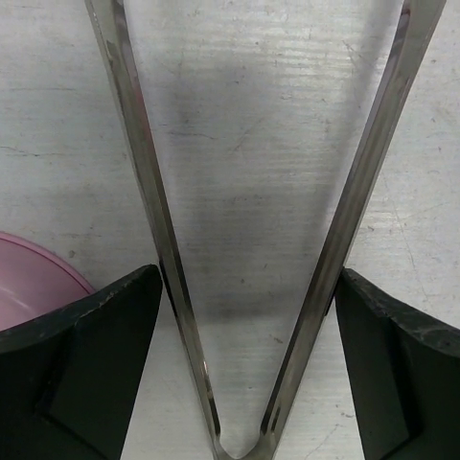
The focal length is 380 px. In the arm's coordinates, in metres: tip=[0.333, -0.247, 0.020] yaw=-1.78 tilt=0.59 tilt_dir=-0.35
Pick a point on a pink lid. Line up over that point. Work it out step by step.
Pink lid: pixel (13, 282)
Going straight down, the gripper lands at: (244, 268)
Offset right in the picture: about -0.083 m
Offset up in the picture: about 0.005 m, after correcting for the viewing angle (in raw pixels, the point is below the landing spot)
Picture right, in the arm's axes = (cos(yaw), sin(yaw)) = (cos(-1.78), sin(-1.78)) = (-0.208, -0.978)
Picture up, in the arm's axes = (-sin(yaw), cos(yaw)) = (0.978, -0.208)
Move = offset right * picture right + offset up * picture up = -0.083 * (-0.208, -0.978) + 0.005 * (0.978, -0.208) = (0.022, 0.080) m
Goal = tip + move = (0.333, -0.247) + (0.022, 0.080) = (0.355, -0.167) m
Length of the move = sqrt(0.022^2 + 0.080^2) = 0.083 m
Lined up before moving (within 0.02 m)? 0.083 >= 0.02, so no
